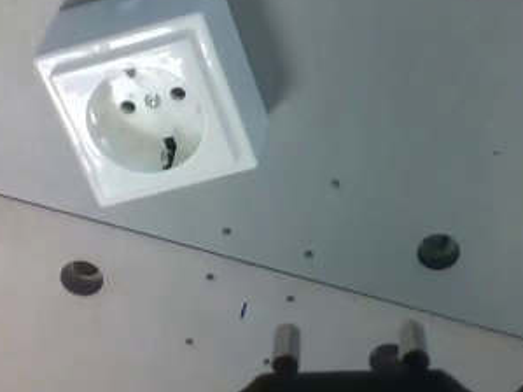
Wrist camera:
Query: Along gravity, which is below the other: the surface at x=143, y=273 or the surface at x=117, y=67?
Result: The surface at x=143, y=273.
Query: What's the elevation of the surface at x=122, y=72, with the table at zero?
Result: Approx. 4.9 cm.
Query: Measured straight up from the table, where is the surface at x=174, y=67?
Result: Approx. 4.9 cm.
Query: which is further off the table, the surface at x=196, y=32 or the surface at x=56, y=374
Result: The surface at x=196, y=32.
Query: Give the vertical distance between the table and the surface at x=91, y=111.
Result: Approx. 4.8 cm.
